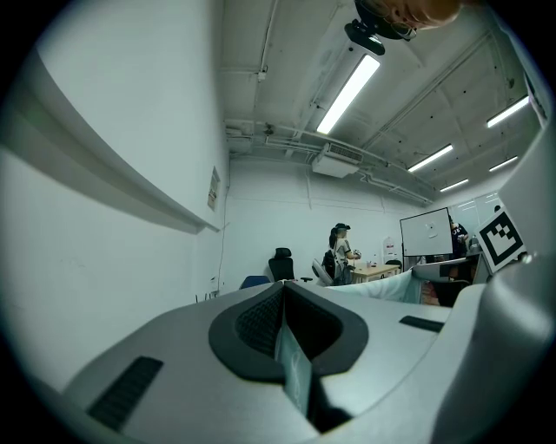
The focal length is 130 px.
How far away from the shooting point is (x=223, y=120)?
59.24 inches

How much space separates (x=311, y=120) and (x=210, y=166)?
5.910ft

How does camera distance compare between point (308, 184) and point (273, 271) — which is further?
point (308, 184)

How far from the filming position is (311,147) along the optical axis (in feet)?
7.628

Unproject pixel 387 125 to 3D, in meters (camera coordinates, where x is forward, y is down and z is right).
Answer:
(1.743, -1.798, 2.041)

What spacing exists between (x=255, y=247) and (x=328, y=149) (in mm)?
2153

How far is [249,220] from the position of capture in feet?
7.608

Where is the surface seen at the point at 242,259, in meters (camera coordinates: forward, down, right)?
(2.152, 0.691, -0.628)

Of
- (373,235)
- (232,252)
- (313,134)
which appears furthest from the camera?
(373,235)

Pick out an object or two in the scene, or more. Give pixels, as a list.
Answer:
- tablecloth (293, 368)

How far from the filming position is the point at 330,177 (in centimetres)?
297.0

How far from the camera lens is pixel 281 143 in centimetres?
219.4

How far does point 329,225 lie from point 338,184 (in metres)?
1.086

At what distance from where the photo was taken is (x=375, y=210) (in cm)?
317.1

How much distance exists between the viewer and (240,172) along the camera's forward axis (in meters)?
2.453

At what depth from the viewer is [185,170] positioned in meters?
0.810

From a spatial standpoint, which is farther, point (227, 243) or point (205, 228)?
point (227, 243)

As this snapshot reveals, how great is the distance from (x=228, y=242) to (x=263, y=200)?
0.999 m
